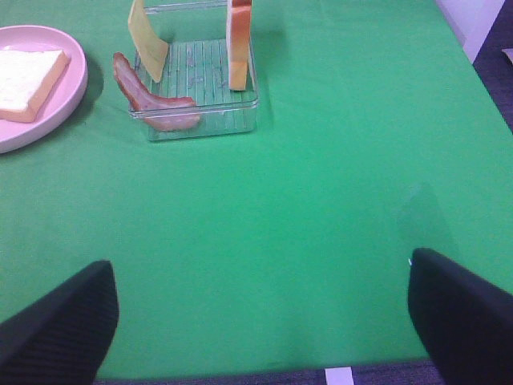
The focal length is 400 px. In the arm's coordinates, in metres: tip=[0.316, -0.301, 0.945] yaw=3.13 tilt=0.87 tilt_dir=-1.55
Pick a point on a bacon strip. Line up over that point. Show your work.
Bacon strip: pixel (143, 100)
Going straight down, the gripper lands at: (259, 353)
Error right in the picture ≈ -0.120 m
Error up in the picture ≈ 0.244 m
Picture right, in the arm's axes = (cos(yaw), sin(yaw)) = (cos(3.13), sin(3.13)) = (-1.000, 0.012)
Picture up, in the arm's axes = (-sin(yaw), cos(yaw)) = (-0.012, -1.000)
Move = error right · picture right + error up · picture up = -0.120 · (-1.000, 0.012) + 0.244 · (-0.012, -1.000) = (0.117, -0.245) m
New position = tip + move = (0.316, -0.301) + (0.117, -0.245) = (0.433, -0.546) m
Length of the move = √(0.117² + (-0.245)²) = 0.272 m
Lined up before moving (within 0.02 m)? 0.272 ≥ 0.02, so no
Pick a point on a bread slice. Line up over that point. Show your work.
Bread slice: pixel (239, 22)
Going straight down, the gripper lands at: (259, 353)
Error right in the picture ≈ -0.018 m
Error up in the picture ≈ 0.305 m
Picture right, in the arm's axes = (cos(yaw), sin(yaw)) = (cos(3.13), sin(3.13)) = (-1.000, 0.012)
Picture up, in the arm's axes = (-sin(yaw), cos(yaw)) = (-0.012, -1.000)
Move = error right · picture right + error up · picture up = -0.018 · (-1.000, 0.012) + 0.305 · (-0.012, -1.000) = (0.014, -0.305) m
New position = tip + move = (0.316, -0.301) + (0.014, -0.305) = (0.330, -0.606) m
Length of the move = √(0.014² + (-0.305)²) = 0.305 m
Lined up before moving (within 0.02 m)? 0.305 ≥ 0.02, so no
